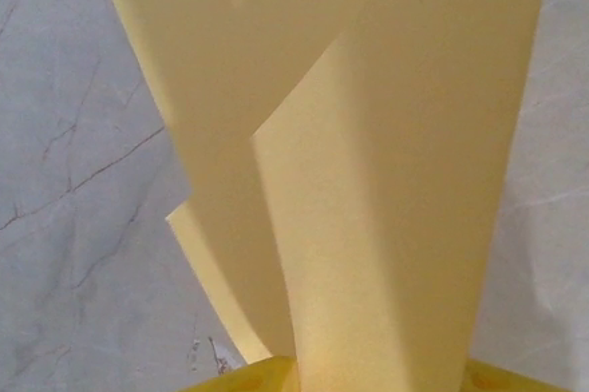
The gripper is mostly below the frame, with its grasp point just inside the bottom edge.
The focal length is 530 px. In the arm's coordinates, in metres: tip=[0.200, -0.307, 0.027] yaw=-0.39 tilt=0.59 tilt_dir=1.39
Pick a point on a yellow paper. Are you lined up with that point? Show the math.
Yellow paper: at (331, 20)
Going straight down, the gripper lands at: (365, 385)
Error right in the picture ≈ -0.008 m
Error up in the picture ≈ 0.071 m
Picture right, in the arm's axes = (cos(yaw), sin(yaw)) = (cos(-0.39), sin(-0.39)) = (0.925, -0.380)
Picture up, in the arm's axes = (-sin(yaw), cos(yaw)) = (0.380, 0.925)
Move = error right * picture right + error up * picture up = -0.008 * (0.925, -0.380) + 0.071 * (0.380, 0.925) = (0.020, 0.069) m
Goal = tip + move = (0.200, -0.307) + (0.020, 0.069) = (0.220, -0.238) m
Distance to move = sqrt(0.020^2 + 0.069^2) = 0.072 m
Lined up (within 0.02 m)? 0.072 >= 0.02, so no
